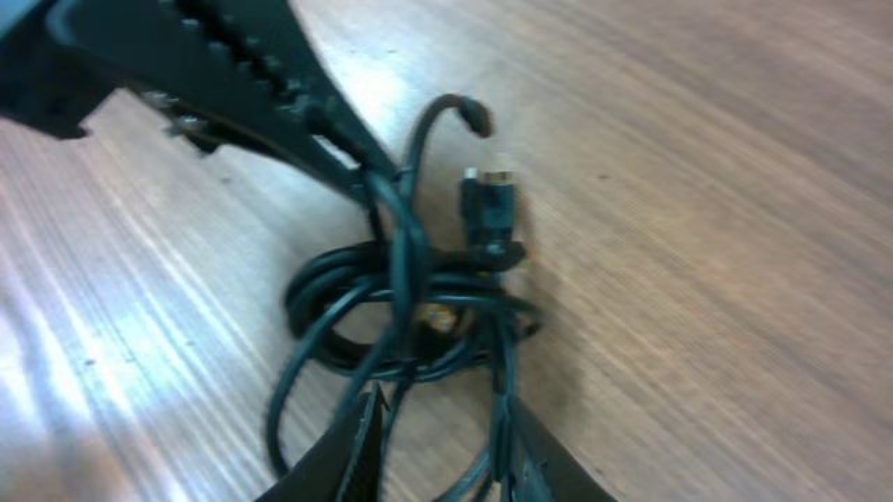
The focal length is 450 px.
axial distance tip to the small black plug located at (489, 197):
16.4 cm
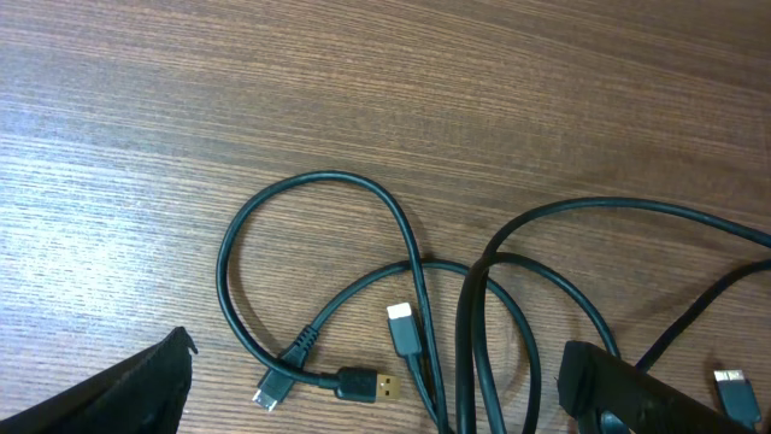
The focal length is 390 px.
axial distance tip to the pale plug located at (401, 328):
9.0 cm
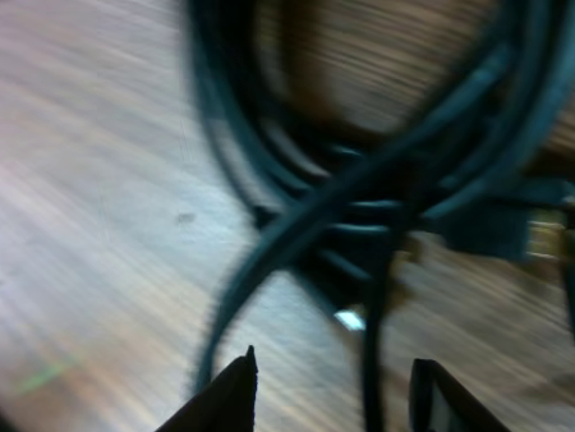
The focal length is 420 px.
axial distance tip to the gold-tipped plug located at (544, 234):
1.7 cm
